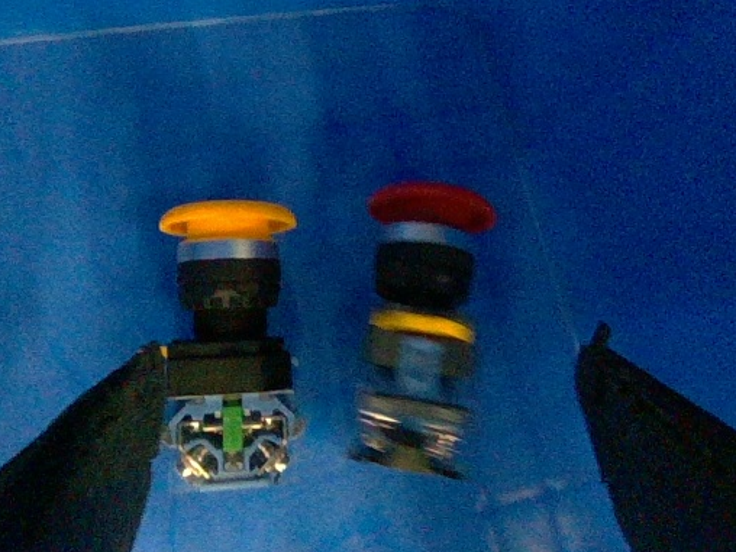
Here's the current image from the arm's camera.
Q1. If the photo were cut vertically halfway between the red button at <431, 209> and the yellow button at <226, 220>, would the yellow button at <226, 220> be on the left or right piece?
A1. Left

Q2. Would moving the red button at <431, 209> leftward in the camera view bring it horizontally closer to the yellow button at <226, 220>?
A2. Yes

